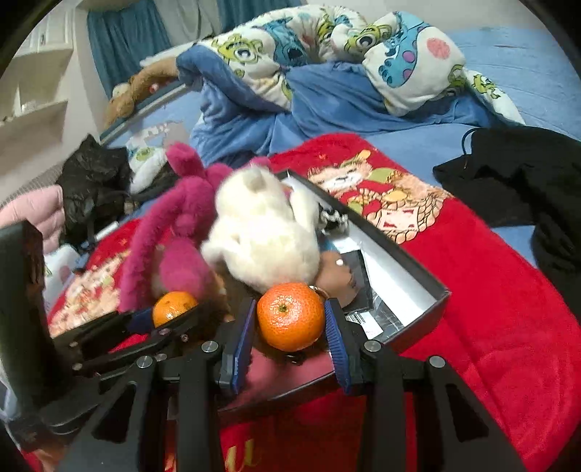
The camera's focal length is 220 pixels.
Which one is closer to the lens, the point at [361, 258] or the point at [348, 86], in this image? the point at [361, 258]
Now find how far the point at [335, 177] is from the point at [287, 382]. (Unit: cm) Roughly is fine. 32 centimetres
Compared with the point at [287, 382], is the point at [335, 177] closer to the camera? no
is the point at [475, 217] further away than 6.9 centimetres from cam yes
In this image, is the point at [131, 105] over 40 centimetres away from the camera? yes
